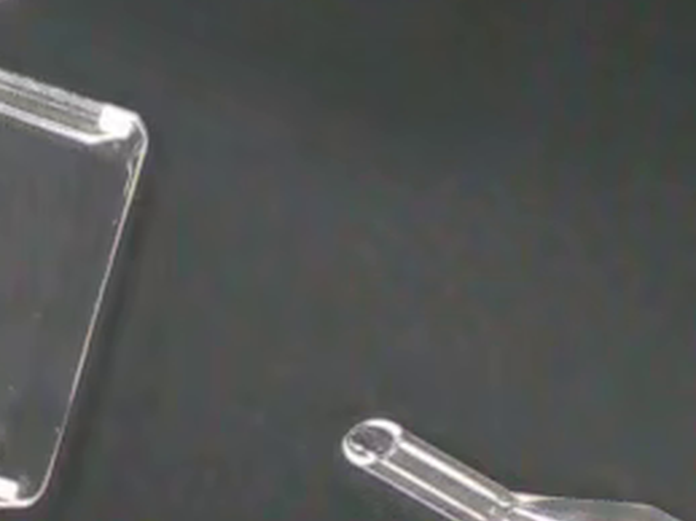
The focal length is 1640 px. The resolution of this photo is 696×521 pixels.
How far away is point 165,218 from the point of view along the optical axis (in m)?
0.367

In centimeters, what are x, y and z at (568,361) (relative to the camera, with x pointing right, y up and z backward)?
(5.1, -2.3, -38.7)

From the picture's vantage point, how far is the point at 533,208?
402 mm

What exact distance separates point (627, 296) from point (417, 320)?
5.5 cm

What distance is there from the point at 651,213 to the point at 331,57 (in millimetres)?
87

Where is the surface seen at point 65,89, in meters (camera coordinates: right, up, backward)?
(-0.064, 0.039, -0.373)

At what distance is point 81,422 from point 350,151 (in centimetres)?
9.7

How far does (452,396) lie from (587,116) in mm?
88

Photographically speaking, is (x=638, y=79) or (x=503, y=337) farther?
(x=638, y=79)

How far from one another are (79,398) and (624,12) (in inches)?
7.28

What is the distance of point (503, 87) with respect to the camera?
0.415m

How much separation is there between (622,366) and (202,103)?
11.6 centimetres

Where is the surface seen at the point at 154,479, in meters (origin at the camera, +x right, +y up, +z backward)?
(-0.040, -0.046, -0.341)

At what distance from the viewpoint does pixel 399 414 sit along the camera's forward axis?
14.43 inches

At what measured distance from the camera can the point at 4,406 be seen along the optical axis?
0.335m

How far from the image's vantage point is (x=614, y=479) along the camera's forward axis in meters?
0.378

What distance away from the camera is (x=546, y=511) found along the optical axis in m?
0.353

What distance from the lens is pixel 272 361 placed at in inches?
14.22

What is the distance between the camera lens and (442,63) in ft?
1.350
